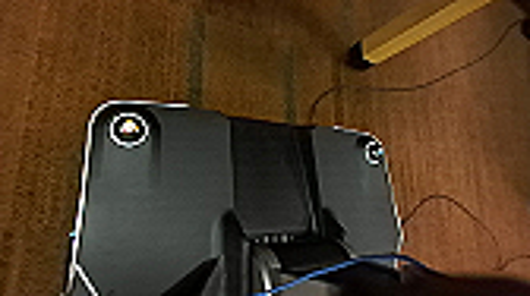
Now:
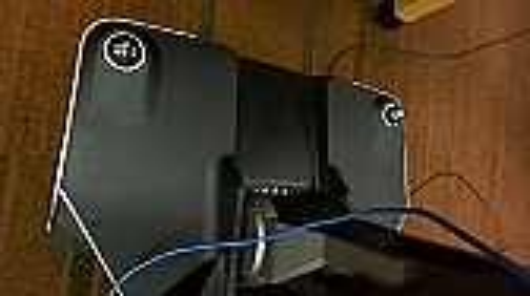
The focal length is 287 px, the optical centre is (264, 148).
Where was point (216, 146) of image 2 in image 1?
[217, 204]
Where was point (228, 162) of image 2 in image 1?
[229, 217]
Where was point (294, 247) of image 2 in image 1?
[301, 295]
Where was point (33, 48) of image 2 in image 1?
[36, 127]
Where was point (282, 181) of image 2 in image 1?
[280, 228]
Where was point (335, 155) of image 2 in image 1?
[328, 198]
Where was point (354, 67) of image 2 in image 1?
[334, 108]
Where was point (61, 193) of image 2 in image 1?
[77, 269]
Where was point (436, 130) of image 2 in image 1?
[419, 156]
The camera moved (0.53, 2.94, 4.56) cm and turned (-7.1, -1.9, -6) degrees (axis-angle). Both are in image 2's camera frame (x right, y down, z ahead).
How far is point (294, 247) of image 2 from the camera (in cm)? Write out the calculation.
In image 1: (301, 295)
Lens distortion: small
Without the rotation = (301, 295) rotated by (7.1, 1.9, 6) degrees = (295, 256)
Parallax in y = 256 - 247 = 9 px, too small to triangulate
Estimated depth ~ 34.2 cm
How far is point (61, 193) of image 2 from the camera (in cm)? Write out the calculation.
In image 1: (77, 269)
Lens distortion: small
Without the rotation = (77, 269) rotated by (7.1, 1.9, 6) degrees = (88, 209)
Parallax in x = 88 - 61 = 27 px
Pixels from centre = 88 - 264 = -176 px
Depth = (focal length * move right - pixels from centre * move ahead) / parallax = (287 * 0.53 - (-176) * 4.56) / 27 = (152.11 - (-802.56)) / 27 = 954.67 / 27 = 35.4 cm
